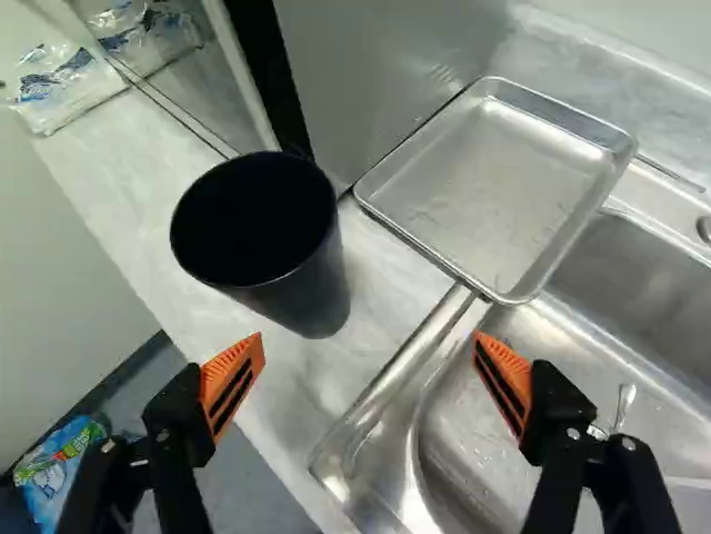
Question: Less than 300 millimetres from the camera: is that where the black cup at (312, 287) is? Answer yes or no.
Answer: yes

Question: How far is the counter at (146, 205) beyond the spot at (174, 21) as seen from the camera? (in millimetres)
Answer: 184

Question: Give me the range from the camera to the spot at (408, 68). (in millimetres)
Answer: 268

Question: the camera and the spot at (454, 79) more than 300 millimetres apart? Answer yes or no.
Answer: yes

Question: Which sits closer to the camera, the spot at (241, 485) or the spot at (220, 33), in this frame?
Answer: spot at (220, 33)

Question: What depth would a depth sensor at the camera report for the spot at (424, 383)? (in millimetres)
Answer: 260

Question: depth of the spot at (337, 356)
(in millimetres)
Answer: 276

